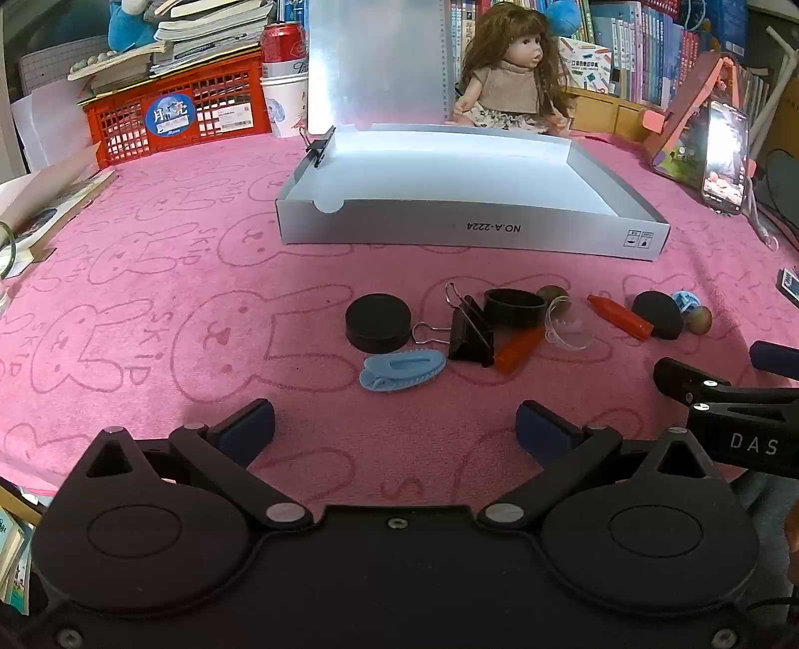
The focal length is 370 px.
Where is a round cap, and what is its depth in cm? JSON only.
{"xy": [378, 322], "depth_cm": 18.6}
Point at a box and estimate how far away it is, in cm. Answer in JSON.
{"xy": [470, 230], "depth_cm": 24.6}
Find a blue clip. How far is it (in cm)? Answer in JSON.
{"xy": [402, 370], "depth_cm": 16.5}
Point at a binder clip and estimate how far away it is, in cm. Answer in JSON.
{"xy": [470, 327], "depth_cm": 17.8}
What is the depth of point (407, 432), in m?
0.15
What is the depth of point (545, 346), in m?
0.19
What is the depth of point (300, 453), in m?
0.14
